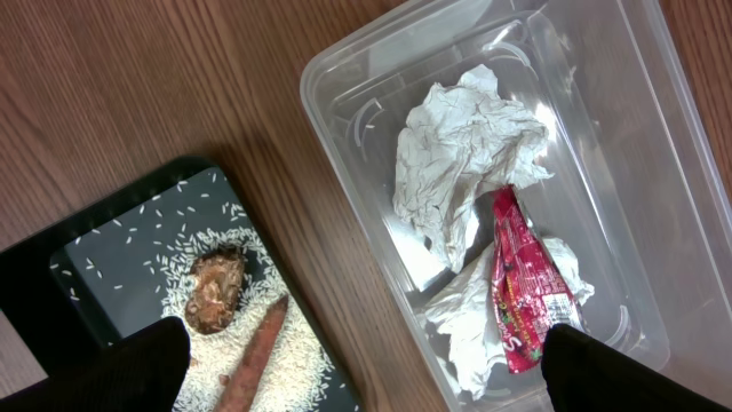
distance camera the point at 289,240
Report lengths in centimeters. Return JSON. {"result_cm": 30.4}
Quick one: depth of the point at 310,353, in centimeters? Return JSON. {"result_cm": 31.1}
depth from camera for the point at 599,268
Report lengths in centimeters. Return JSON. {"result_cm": 31.3}
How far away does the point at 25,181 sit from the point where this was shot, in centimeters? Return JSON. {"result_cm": 29.0}
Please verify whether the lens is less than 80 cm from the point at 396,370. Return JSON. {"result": true}
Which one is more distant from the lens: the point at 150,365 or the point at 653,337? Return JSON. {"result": "point at 653,337"}
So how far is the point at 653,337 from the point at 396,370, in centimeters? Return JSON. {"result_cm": 22.4}
